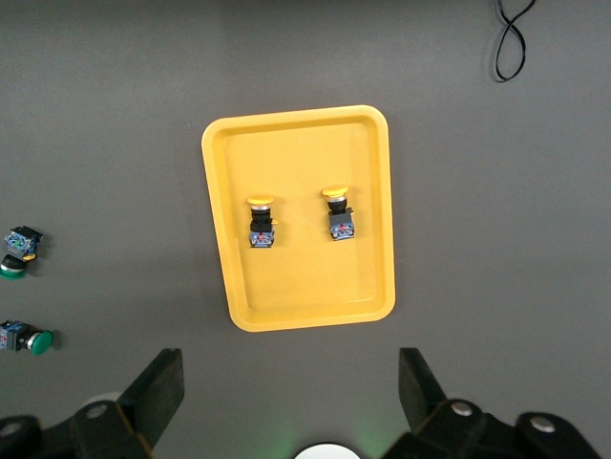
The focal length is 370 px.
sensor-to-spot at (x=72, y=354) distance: 0.65 m.
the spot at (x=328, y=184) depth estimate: 0.57 m.
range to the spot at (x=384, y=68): 0.53 m.
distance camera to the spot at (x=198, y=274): 0.61 m.
